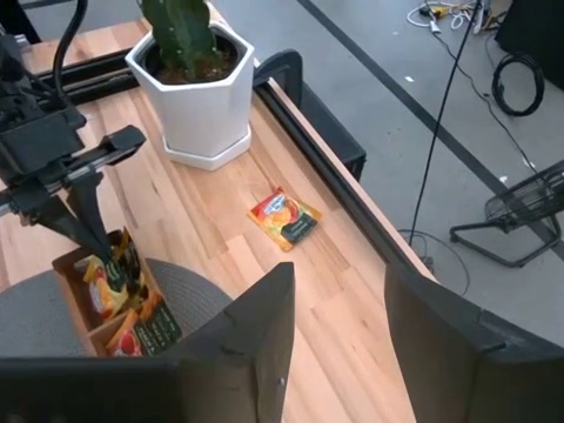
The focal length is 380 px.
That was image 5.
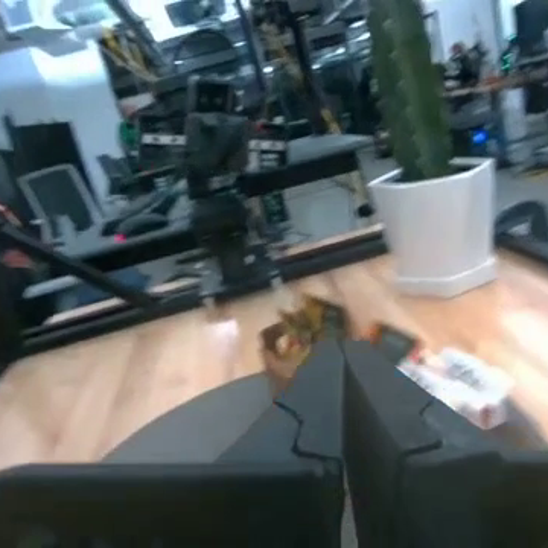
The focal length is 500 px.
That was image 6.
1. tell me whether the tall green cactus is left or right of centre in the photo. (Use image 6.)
Right
